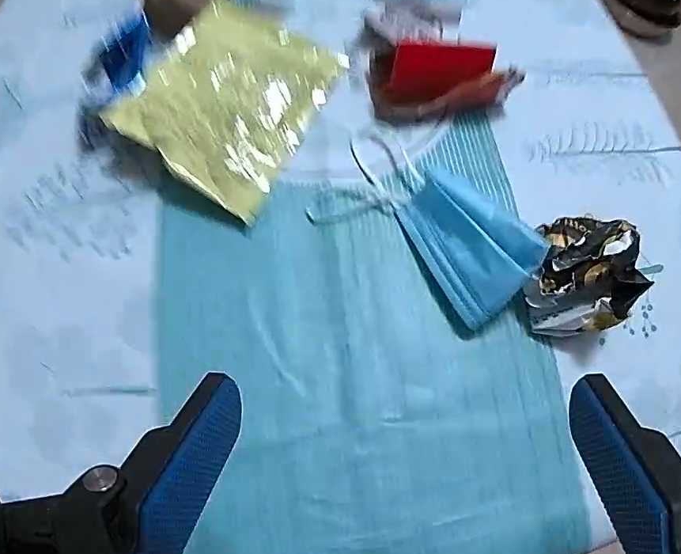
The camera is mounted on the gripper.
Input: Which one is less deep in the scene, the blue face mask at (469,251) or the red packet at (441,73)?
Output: blue face mask
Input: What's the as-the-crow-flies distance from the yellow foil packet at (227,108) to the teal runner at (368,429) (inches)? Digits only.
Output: 8.5
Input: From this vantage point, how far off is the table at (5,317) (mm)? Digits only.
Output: 260
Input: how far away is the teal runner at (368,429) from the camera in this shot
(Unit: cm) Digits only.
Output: 24.9
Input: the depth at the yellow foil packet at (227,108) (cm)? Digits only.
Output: 30.1
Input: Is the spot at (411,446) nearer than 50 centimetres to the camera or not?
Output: Yes.
